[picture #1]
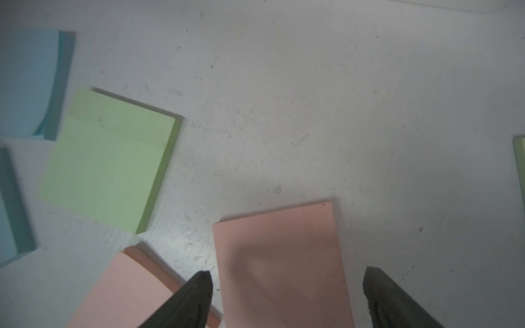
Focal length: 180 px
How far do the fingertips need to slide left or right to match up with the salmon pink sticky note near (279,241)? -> Right: 1 mm
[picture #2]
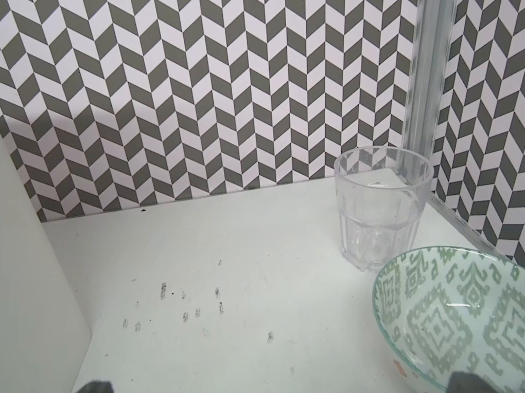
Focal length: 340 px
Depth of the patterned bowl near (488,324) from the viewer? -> Roughly 237 mm
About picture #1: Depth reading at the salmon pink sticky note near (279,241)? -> Roughly 117 mm
